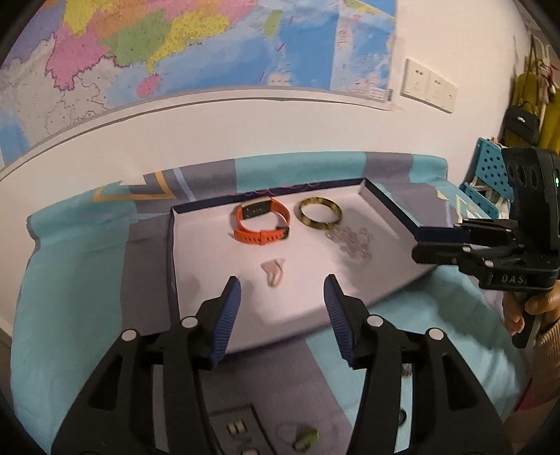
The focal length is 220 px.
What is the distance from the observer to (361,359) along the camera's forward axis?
63 millimetres

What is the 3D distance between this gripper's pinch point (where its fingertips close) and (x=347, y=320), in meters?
0.06

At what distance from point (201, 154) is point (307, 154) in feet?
0.58

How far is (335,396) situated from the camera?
5.15 inches

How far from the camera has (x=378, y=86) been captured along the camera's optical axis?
12.53 inches

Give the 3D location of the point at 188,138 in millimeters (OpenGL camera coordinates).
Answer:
(-137, 128, -277)

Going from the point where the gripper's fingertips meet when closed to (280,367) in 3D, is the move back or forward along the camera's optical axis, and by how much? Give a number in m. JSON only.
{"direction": "forward", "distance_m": 0.020}

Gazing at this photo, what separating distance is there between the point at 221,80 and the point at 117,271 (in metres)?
0.28

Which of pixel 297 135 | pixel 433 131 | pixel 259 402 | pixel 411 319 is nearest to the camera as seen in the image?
pixel 259 402

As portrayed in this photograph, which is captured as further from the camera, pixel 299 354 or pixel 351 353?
pixel 299 354

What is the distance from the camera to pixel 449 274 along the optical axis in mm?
229

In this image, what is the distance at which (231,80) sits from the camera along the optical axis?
0.24 meters

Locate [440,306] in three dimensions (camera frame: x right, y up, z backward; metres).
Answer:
(0.190, -0.097, -0.193)

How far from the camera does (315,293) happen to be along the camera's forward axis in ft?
0.68

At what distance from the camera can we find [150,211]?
29.4 cm

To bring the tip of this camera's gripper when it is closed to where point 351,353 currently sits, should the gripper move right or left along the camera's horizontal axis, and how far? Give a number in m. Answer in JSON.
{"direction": "right", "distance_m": 0.026}

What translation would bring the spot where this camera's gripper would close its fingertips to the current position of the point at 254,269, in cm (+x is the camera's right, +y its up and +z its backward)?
(-2.8, -1.1, -9.2)

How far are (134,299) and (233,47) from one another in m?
0.33

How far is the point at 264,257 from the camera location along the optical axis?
9.23 inches

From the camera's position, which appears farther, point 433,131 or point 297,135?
point 433,131

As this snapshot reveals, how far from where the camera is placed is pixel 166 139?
0.26 m

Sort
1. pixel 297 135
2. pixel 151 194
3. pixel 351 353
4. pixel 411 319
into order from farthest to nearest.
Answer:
pixel 297 135 > pixel 151 194 > pixel 411 319 > pixel 351 353

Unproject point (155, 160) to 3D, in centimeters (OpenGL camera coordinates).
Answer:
(-19.1, 9.8, -27.4)

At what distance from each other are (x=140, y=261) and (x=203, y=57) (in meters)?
0.27

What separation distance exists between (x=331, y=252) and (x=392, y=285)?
0.08 meters

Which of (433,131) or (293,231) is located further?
(433,131)

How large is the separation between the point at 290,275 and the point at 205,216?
133 millimetres
